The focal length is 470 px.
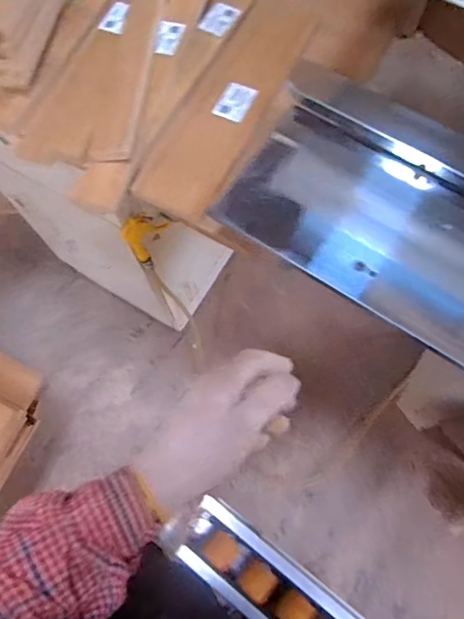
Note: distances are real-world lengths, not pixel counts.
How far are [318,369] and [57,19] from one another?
3.293ft

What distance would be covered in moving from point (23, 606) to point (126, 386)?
102.3 cm

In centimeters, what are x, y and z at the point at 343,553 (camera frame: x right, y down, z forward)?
(26.7, 58.3, 117.1)

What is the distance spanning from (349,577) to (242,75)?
44.15 inches

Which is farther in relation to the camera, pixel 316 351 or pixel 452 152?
pixel 316 351

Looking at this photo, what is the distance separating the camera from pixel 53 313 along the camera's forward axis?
138.2 cm

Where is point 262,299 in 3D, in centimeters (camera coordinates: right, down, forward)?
(8.7, -3.4, 137.7)

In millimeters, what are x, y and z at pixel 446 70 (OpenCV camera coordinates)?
(712, -797, 1529)

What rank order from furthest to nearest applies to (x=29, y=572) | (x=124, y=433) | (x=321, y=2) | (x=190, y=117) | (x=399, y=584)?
(x=124, y=433) → (x=399, y=584) → (x=321, y=2) → (x=190, y=117) → (x=29, y=572)

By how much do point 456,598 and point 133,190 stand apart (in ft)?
3.795

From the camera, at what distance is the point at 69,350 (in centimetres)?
136.1

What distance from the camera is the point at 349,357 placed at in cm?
126.6

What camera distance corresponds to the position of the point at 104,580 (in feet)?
1.152

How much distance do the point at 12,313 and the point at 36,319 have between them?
0.091 m

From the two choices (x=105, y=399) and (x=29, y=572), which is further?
(x=105, y=399)

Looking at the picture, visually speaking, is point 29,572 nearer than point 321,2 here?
Yes

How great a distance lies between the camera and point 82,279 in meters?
1.357

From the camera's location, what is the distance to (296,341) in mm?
1329

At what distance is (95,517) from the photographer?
341 mm

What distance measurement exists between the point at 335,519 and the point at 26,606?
40.12 inches

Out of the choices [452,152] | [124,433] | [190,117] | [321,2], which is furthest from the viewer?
[124,433]

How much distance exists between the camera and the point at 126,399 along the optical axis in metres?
1.312

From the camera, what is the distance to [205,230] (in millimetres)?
575
